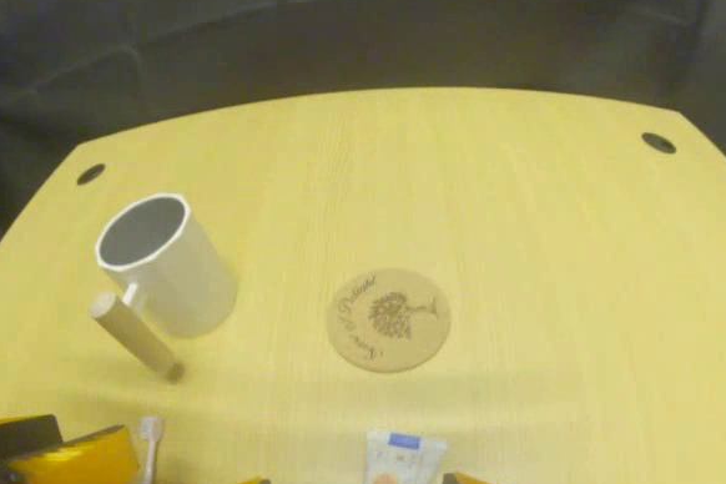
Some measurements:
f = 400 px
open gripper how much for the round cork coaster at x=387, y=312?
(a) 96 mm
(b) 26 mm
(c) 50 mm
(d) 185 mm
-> (a)
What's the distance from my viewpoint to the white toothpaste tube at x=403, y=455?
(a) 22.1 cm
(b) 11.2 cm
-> (a)
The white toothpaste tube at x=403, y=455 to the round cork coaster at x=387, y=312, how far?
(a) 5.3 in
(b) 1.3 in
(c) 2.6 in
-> (a)
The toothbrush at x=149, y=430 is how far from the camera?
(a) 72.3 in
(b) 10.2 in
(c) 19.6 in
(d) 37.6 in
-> (b)
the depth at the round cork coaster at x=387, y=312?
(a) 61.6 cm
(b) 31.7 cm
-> (b)
